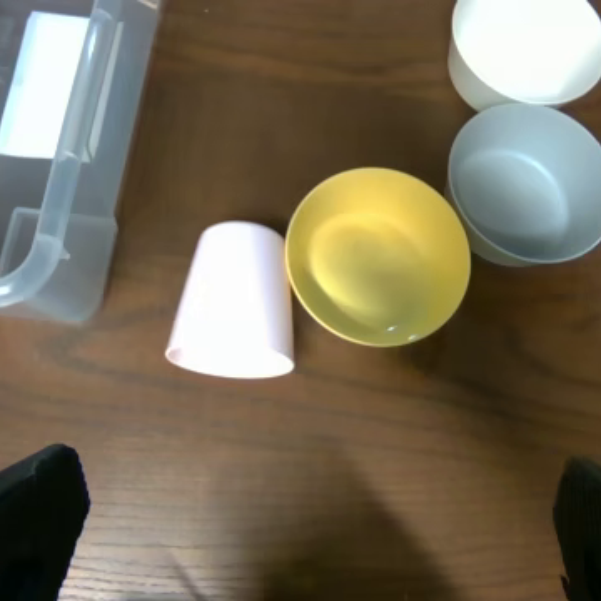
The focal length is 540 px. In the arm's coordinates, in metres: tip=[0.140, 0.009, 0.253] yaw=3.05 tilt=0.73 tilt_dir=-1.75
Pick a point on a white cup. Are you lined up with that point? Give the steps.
White cup: pixel (234, 339)
Where the gripper would land, going straight down: (282, 471)
Gap right in the picture ≈ -0.030 m
Gap up in the picture ≈ 0.071 m
Picture right, in the arm's axes = (cos(yaw), sin(yaw)) = (cos(3.05), sin(3.05)) = (-0.996, 0.091)
Picture up, in the arm's axes = (-sin(yaw), cos(yaw)) = (-0.091, -0.996)
Move = gap right × picture right + gap up × picture up = -0.030 × (-0.996, 0.091) + 0.071 × (-0.091, -0.996) = (0.023, -0.073) m
New position = tip + move = (0.140, 0.009) + (0.023, -0.073) = (0.163, -0.064) m
Distance to move = √(0.023² + (-0.073)²) = 0.077 m
Lined up (within 0.02 m)? 0.077 ≥ 0.02, so no
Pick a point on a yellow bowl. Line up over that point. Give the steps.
Yellow bowl: pixel (378, 244)
Where the gripper would land, going straight down: (282, 471)
Gap right in the picture ≈ 0.065 m
Gap up in the picture ≈ 0.156 m
Picture right, in the arm's axes = (cos(yaw), sin(yaw)) = (cos(3.05), sin(3.05)) = (-0.996, 0.091)
Picture up, in the arm's axes = (-sin(yaw), cos(yaw)) = (-0.091, -0.996)
Move = gap right × picture right + gap up × picture up = 0.065 × (-0.996, 0.091) + 0.156 × (-0.091, -0.996) = (-0.079, -0.149) m
New position = tip + move = (0.140, 0.009) + (-0.079, -0.149) = (0.061, -0.140) m
Distance to move = √((-0.079)² + (-0.149)²) = 0.169 m
Lined up to begin with (within 0.02 m)? 0.169 ≥ 0.02, so no
